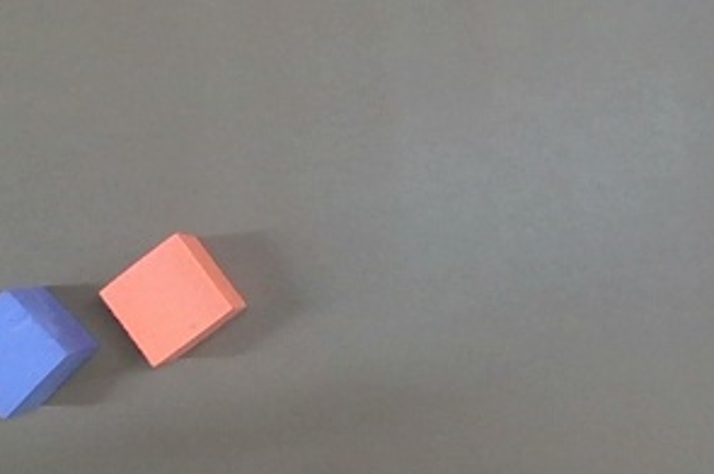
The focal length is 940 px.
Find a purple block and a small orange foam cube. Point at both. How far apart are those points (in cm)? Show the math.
Purple block: at (15, 354), depth ≈ 58.5 cm
Small orange foam cube: at (173, 296), depth ≈ 58.1 cm
Offset in the image plane ≈ 10.6 cm
Depth offset = 58.5 - 58.1 = 0.4 cm
Total distance = √(offset in the image plane² + depth offset²) = √(10.6² + 0.4²) = 10.6 cm
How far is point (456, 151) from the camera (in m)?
0.637
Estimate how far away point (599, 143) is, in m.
0.634
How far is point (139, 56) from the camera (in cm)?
64.2
